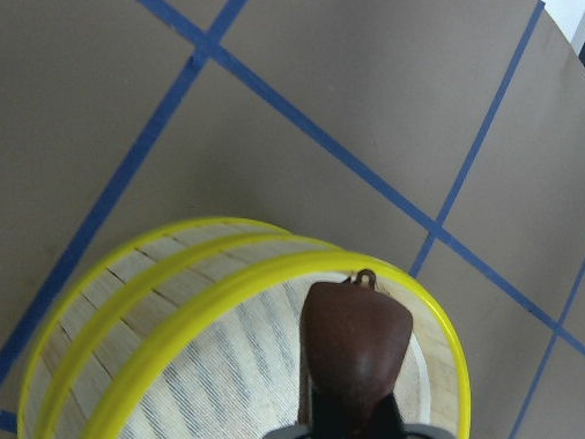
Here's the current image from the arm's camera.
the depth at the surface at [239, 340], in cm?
I'd estimate 26.4 cm.
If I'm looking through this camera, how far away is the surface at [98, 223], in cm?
Close to 30.2 cm.
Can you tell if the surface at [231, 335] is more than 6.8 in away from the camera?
yes
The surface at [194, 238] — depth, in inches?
11.5 in.
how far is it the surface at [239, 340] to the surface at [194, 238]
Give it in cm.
About 6.3 cm.
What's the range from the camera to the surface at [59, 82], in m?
The depth is 0.281 m.
